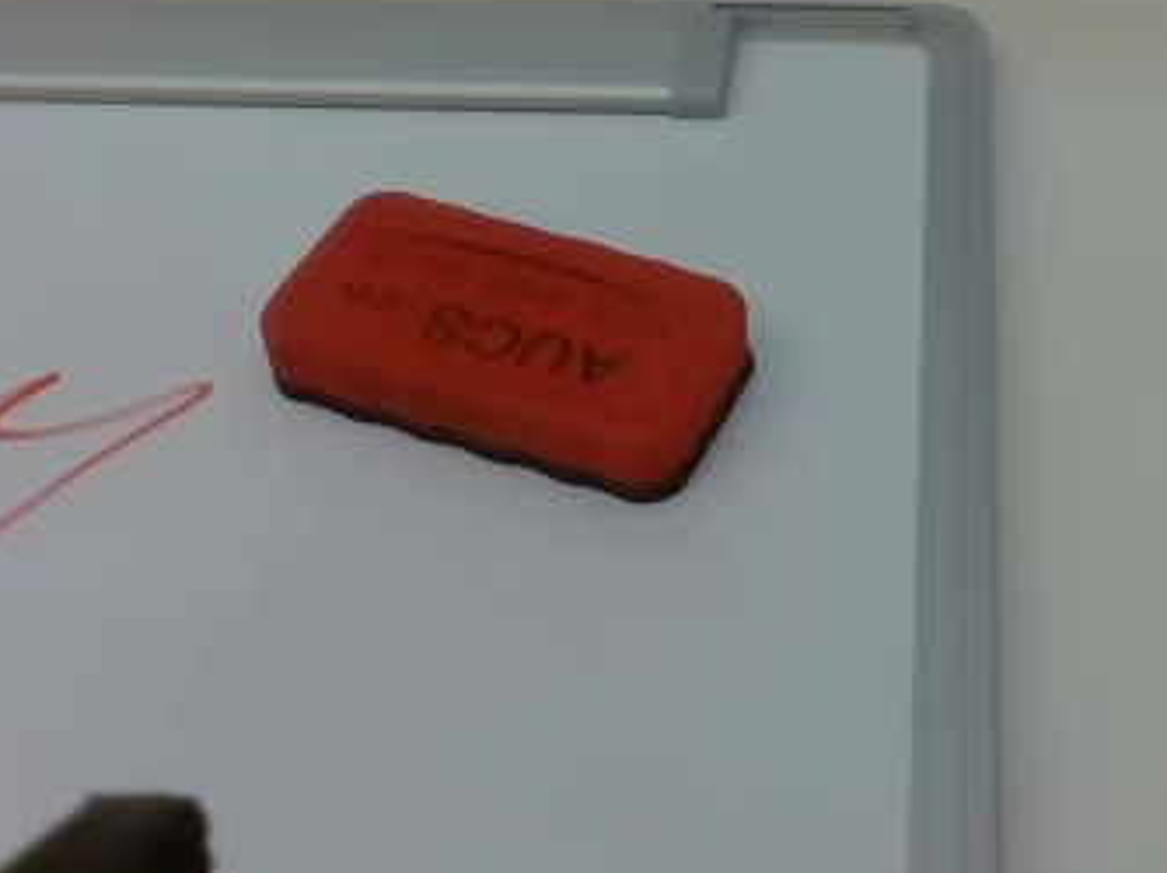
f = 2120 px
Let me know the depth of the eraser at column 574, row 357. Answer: It's 45.7 cm away.
